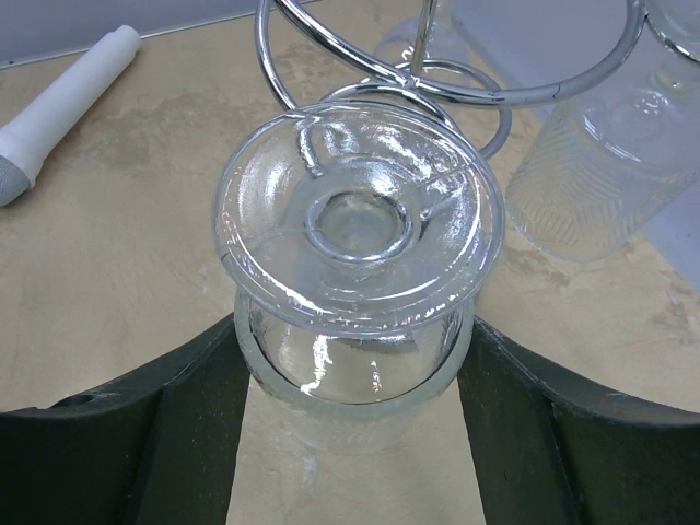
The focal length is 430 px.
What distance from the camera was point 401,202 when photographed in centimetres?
8.9

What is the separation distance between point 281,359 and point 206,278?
0.256 m

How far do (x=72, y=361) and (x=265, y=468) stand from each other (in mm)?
160

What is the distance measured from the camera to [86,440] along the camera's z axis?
0.061 m

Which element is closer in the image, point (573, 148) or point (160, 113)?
point (573, 148)

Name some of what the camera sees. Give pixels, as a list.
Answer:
- wine glass (356,224)

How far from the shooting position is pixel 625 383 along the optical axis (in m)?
0.326

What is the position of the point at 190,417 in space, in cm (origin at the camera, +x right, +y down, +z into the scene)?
(-3.7, 3.3, 9.5)

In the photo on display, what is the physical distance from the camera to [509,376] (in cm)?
9.0

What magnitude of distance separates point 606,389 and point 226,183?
0.083 metres

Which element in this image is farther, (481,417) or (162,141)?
(162,141)

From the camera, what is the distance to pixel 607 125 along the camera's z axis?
0.173 meters

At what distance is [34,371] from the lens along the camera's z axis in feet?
0.988

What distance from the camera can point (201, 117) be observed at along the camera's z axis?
0.428 m

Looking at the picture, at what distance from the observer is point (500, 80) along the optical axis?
494mm

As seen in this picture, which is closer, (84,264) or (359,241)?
(359,241)

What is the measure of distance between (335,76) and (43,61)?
1.020 ft

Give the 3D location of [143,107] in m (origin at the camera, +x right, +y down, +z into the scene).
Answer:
(-0.216, -0.162, 0.428)
